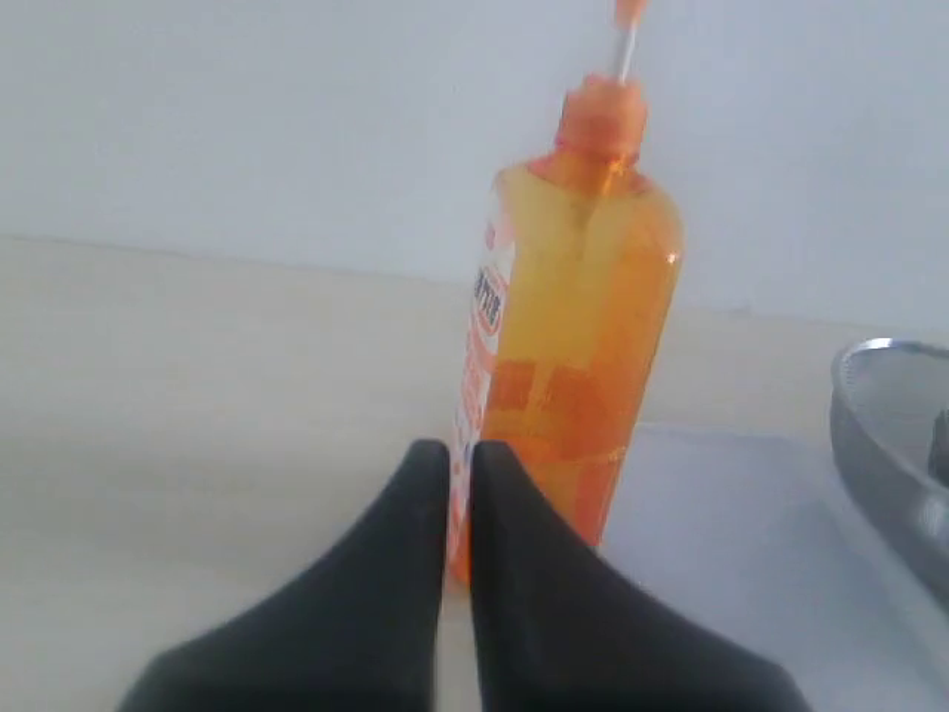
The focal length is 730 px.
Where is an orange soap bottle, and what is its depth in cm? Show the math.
Position in the image: (571, 341)
Edges: (476, 276), (666, 314)
Span in the image = √((666 - 476)² + (314 - 276)²) = 194 px
Actual span ≈ 8.9 cm
Distance = focal length × actual span / span in the image = 730 × 8.9 / 194 = 33.5 cm
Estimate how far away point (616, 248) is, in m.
0.30
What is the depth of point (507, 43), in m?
0.60
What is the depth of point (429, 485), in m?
0.10
